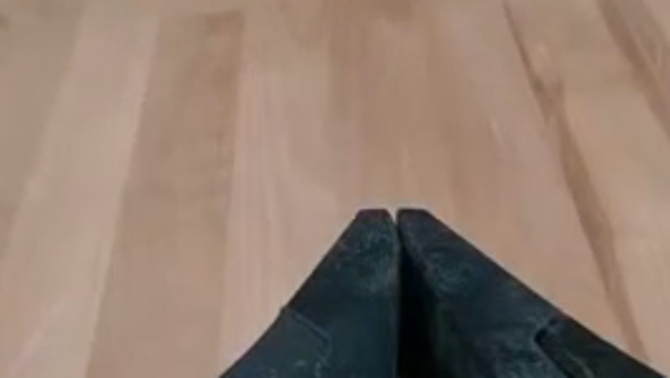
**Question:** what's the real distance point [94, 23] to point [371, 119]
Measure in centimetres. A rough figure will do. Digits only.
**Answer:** 18

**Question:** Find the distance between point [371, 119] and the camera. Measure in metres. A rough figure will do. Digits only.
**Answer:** 0.38

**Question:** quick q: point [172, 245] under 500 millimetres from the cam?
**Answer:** yes

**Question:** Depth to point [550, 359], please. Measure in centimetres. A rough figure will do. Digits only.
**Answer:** 7

